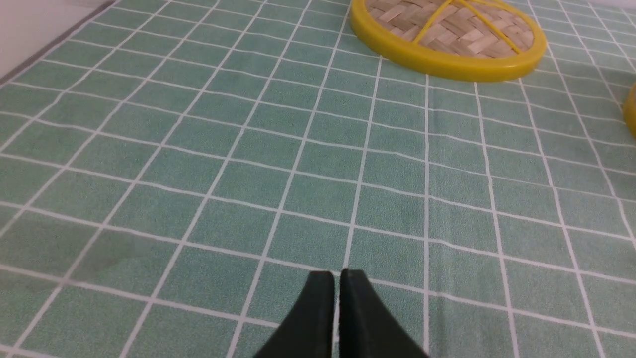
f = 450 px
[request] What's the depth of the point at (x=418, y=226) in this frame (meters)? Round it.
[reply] 0.29 meters
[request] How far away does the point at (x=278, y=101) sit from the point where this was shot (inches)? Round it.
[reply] 15 inches
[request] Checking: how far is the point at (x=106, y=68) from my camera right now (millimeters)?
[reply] 387 millimeters
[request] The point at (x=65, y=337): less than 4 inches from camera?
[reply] no
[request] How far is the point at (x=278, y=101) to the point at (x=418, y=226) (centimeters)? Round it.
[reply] 17 centimeters
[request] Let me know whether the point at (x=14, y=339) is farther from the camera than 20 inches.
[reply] no
